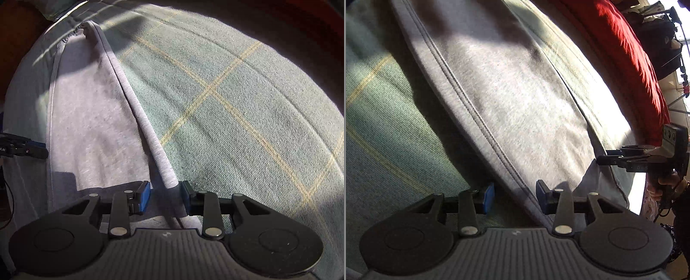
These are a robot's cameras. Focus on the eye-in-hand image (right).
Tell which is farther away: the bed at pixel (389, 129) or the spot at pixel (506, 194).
The spot at pixel (506, 194), it's more distant.
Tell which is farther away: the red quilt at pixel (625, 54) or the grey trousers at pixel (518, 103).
The red quilt, it's more distant.
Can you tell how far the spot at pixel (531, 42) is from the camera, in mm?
Depth: 202 mm.
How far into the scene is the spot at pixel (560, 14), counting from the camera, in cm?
Estimated at 29.6 cm.
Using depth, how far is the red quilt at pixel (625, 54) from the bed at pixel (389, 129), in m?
Roughly 0.569 m in a straight line.
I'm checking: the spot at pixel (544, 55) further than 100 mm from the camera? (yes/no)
Yes.
